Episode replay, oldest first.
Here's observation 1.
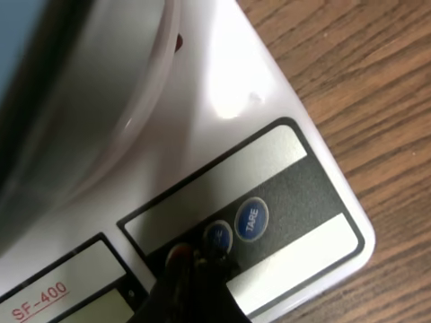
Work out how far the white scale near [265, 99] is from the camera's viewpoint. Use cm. Approx. 9.5 centimetres.
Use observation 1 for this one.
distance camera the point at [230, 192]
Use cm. Approx. 9.8 centimetres.
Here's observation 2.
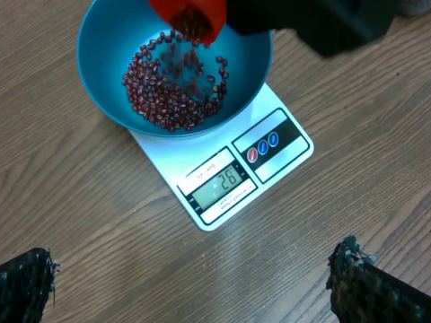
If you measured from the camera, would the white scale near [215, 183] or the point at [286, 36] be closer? The white scale near [215, 183].
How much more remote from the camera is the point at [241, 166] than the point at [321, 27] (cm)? Approx. 21.0 centimetres.
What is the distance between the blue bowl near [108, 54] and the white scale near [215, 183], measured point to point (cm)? Approx. 16.9 centimetres.
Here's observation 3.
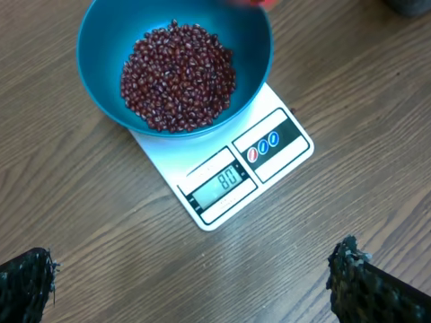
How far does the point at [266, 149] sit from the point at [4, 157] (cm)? Approx. 30.1 centimetres.
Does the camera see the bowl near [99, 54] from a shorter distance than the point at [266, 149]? Yep.
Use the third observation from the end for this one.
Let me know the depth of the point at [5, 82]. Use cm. Approx. 8.2 centimetres.
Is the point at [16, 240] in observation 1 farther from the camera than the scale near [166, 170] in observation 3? Nope.
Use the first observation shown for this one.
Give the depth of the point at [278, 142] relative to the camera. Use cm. Approx. 9.7 centimetres.
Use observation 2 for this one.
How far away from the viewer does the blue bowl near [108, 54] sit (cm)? Approx. 28.1 centimetres.
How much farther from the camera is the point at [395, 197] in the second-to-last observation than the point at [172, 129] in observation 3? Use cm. 4.6 centimetres.
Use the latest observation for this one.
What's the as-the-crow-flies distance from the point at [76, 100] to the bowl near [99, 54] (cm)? Approx. 9.5 centimetres.
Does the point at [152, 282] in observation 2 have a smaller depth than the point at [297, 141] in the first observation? Nope.
